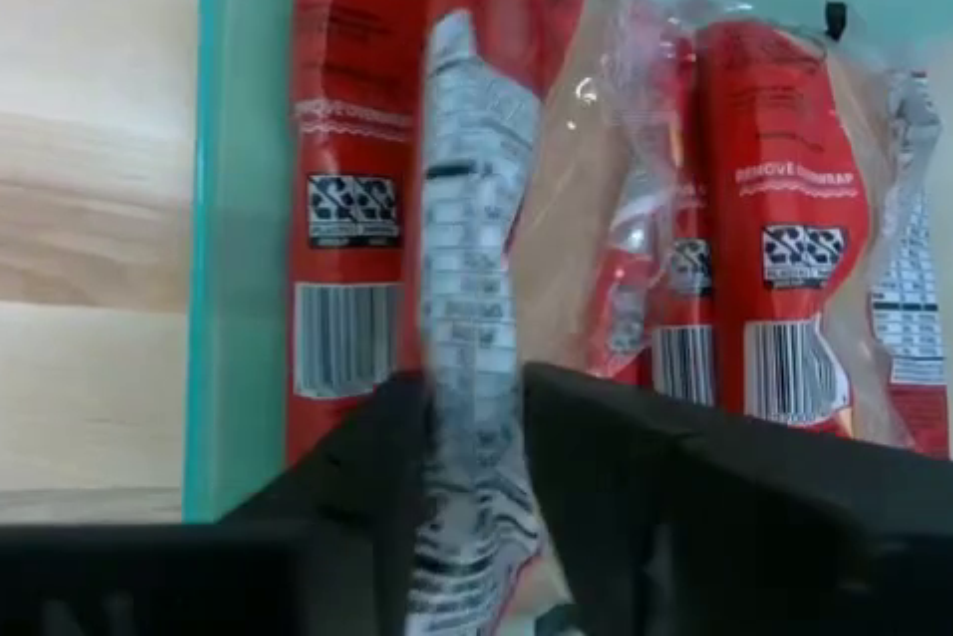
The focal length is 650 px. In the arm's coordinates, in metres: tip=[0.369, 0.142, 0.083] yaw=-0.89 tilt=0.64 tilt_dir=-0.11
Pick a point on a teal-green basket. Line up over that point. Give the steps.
Teal-green basket: at (216, 218)
Spot straight below the gripper: (469, 395)
Offset right in the image ≈ -0.028 m
Offset up in the image ≈ 0.042 m
Image right, in the arm's axes = (cos(yaw), sin(yaw)) = (cos(-0.89), sin(-0.89)) = (0.629, -0.777)
Image up, in the arm's axes = (-sin(yaw), cos(yaw)) = (0.777, 0.629)
Move = offset right · image right + offset up · image up = -0.028 · (0.629, -0.777) + 0.042 · (0.777, 0.629) = (0.015, 0.048) m
Target = tip + move = (0.369, 0.142) + (0.015, 0.048) = (0.384, 0.190) m
Distance to move = √(0.015² + 0.048²) = 0.050 m
Lined up already (within 0.02 m)? 0.050 ≥ 0.02, so no
